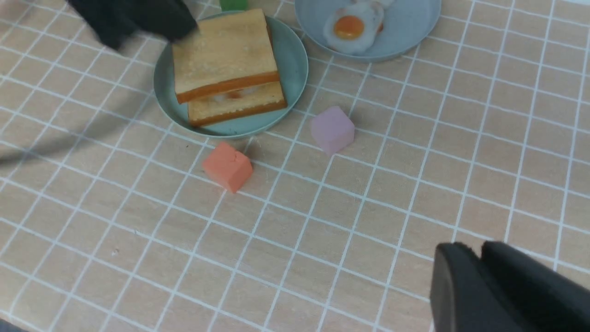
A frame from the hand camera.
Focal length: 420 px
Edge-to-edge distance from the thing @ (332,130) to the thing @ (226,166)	7.3 cm
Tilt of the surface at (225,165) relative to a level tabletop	5 degrees
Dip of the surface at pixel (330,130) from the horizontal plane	4 degrees
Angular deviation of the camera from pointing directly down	27 degrees
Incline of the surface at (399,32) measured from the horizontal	2 degrees
